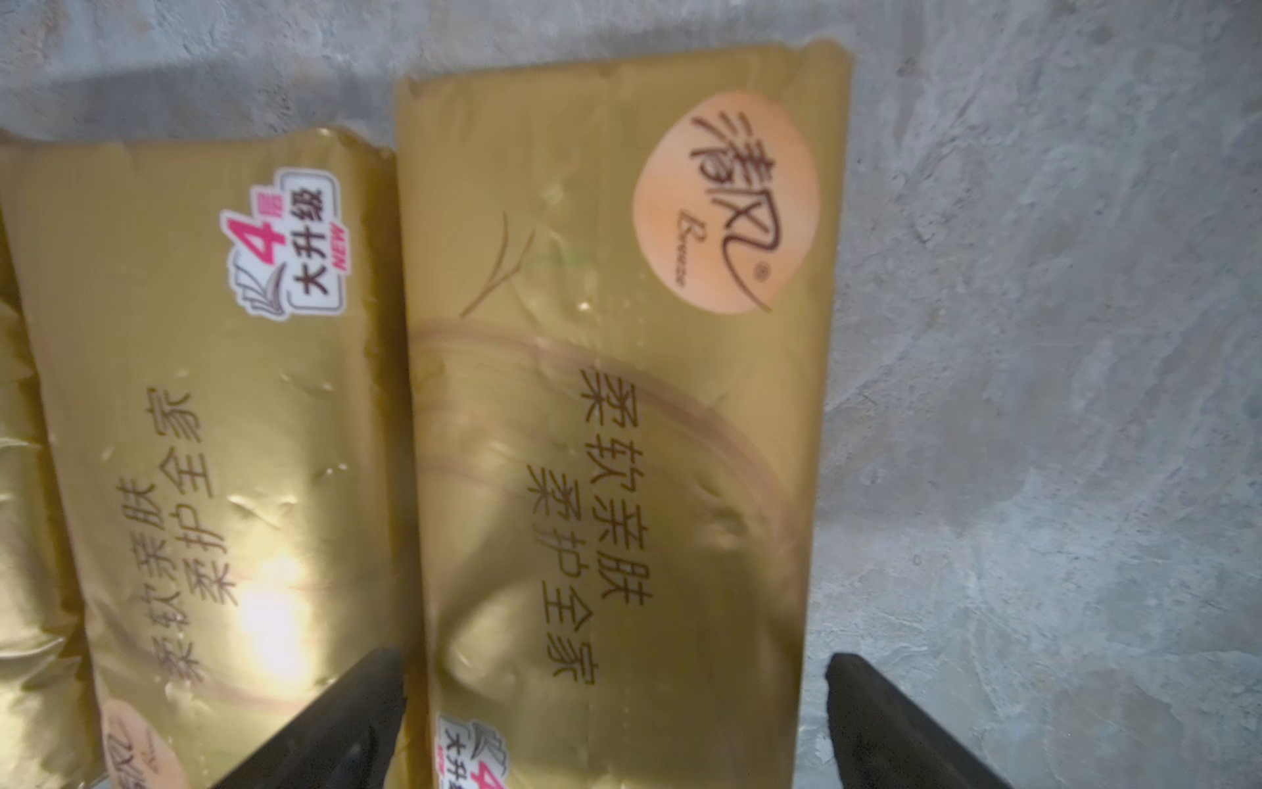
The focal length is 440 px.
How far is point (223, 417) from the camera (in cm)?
8.7
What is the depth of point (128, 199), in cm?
8.3
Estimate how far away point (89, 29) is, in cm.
15.7
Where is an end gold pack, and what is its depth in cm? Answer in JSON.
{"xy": [620, 198], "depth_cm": 7.4}
